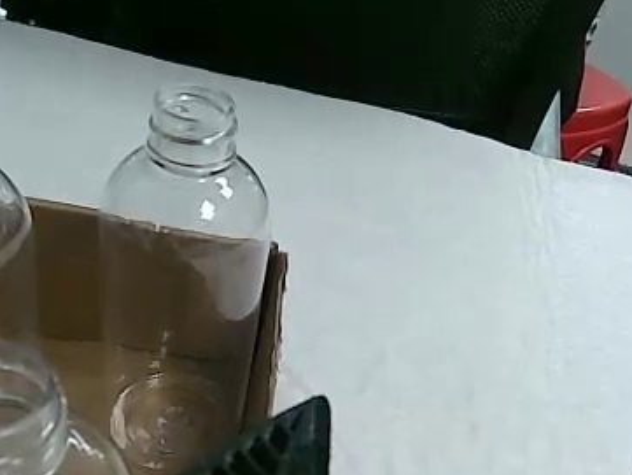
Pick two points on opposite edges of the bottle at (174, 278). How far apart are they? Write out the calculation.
True size ≈ 3.9 cm
Opposite edges: (104, 278), (263, 278)
Apparent size = 263 - 104 = 159 px
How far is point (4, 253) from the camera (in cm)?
17.4
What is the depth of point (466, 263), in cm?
34.2
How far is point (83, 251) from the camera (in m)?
0.23
